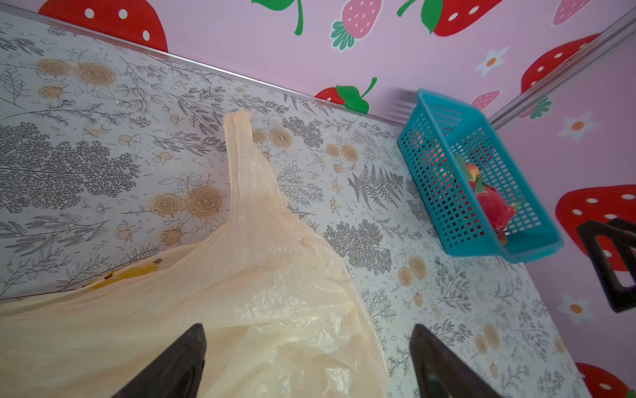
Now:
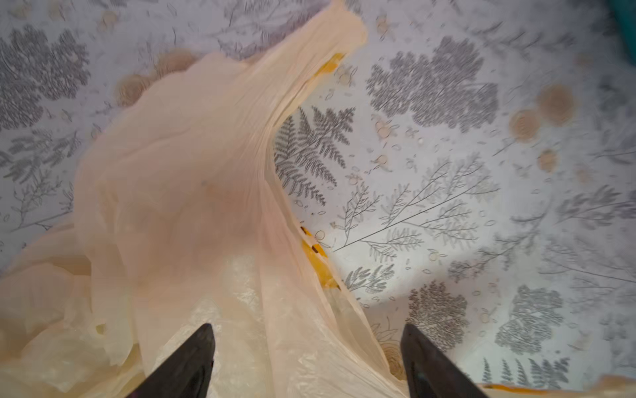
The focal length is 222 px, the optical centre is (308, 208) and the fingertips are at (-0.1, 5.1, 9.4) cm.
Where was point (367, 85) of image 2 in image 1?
[324, 235]
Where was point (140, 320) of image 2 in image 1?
out of view
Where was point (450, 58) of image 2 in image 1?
[367, 231]
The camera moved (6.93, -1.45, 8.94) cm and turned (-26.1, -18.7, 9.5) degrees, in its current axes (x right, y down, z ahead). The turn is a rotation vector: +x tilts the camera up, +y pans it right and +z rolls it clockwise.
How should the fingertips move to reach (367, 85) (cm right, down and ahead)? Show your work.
In image 1: (324, 235)
Lens distortion: small
Without the rotation = (324, 235) rotated by (26.1, 18.7, -9.5) degrees = (401, 118)
Disparity in x = 401 − 367 = 34 px
Pixels from centre = 401 − 308 = 93 px
Depth = (focal length × move right − pixels from centre × move ahead) ÷ disparity = (222 × 6.93 − 93 × 8.94) ÷ 34 = (1538.46 − 831.42) ÷ 34 = 707.04 ÷ 34 = 20.8 cm
Right of the camera ≈ 5.6 cm
Down from the camera ≈ -10.8 cm
From the fingertips = (right, down, depth) − fingertips = (5.6, -10.8, 20.8) − (-0.1, 5.1, 9.4) = (5.7, -15.9, 11.4) cm
Between the fingers? no
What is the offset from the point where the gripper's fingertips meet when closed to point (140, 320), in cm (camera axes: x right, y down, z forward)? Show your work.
In image 1: out of view, so can't triangulate
Estimated depth ≈ 15.9 cm
Right of the camera ≈ -12.1 cm
Down from the camera ≈ 7.4 cm
From the fingertips = (right, down, depth) − fingertips = (-12.1, 7.4, 15.9) − (-0.1, 5.1, 9.4) = (-12.0, 2.3, 6.5) cm
Between the fingers? no
